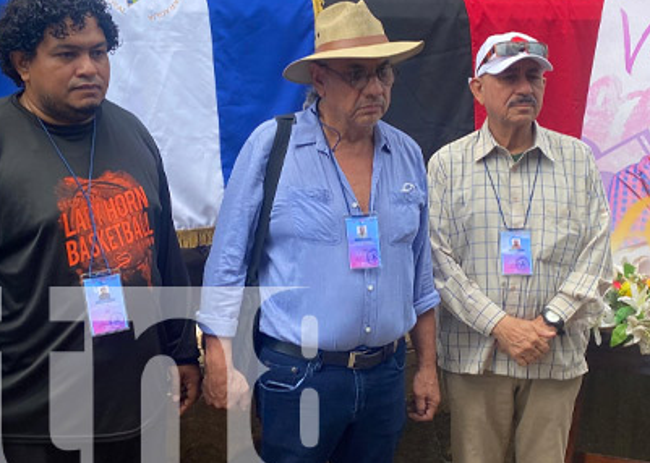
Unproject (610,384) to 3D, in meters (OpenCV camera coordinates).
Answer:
(1.14, 0.61, 4.32)

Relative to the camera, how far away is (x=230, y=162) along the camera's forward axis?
3.92 meters

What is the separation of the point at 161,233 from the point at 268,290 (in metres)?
0.35

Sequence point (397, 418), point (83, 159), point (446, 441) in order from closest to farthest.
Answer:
point (83, 159) < point (397, 418) < point (446, 441)

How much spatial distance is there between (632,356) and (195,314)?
1.62 metres

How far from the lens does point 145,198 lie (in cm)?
258

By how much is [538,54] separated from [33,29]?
1.51 meters

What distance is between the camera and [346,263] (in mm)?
2791

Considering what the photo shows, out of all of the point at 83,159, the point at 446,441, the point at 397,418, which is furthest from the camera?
the point at 446,441

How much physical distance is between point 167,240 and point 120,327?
1.05 ft

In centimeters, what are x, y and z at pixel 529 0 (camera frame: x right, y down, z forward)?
(84, -95, 442)

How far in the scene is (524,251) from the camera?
3141 mm

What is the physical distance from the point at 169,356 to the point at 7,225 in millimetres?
575

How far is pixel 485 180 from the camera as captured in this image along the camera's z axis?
319 cm

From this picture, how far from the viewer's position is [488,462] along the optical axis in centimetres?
331

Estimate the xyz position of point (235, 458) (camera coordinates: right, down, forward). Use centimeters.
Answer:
(-28, 72, 340)

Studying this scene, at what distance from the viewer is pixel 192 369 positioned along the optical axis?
278 cm

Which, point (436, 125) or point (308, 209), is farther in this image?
point (436, 125)

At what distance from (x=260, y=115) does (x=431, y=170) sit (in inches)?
35.8

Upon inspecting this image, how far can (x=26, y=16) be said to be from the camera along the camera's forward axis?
2.42m

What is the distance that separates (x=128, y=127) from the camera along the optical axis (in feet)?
8.79

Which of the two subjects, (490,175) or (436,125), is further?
(436,125)

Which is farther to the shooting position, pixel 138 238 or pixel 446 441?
pixel 446 441
